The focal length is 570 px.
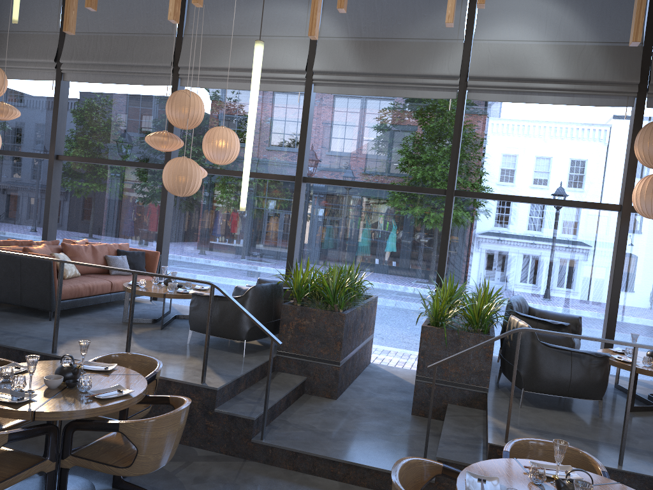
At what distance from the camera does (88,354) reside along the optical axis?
522 centimetres

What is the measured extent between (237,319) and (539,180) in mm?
20195

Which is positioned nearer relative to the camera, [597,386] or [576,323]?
[597,386]

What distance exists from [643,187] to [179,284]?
5.36 metres

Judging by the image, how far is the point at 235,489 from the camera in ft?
13.4

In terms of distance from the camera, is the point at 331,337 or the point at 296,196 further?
the point at 296,196

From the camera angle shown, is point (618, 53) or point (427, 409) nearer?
point (427, 409)

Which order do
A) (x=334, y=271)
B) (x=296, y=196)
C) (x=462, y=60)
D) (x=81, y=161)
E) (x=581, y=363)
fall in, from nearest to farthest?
(x=581, y=363) < (x=334, y=271) < (x=462, y=60) < (x=296, y=196) < (x=81, y=161)

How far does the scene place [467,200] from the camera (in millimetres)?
21509

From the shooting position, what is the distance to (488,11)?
714 cm

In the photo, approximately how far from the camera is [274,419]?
5.08m

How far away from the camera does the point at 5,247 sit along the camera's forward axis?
22.2 feet

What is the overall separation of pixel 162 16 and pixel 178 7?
11.4ft

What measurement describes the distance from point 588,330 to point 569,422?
455 inches

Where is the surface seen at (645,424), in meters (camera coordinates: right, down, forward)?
(2.79, 1.57, 4.93)

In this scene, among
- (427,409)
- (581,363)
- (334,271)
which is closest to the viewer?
(581,363)

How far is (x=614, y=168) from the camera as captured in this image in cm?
2230

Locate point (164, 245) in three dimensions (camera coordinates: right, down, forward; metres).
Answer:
(-2.43, 0.00, 8.46)

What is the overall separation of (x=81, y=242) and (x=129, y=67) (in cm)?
272

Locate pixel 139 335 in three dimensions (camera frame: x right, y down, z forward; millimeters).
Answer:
(-2030, 989, 6154)

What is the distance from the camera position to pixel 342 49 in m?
7.63

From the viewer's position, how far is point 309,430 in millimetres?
4917

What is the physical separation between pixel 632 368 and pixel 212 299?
3.19 metres
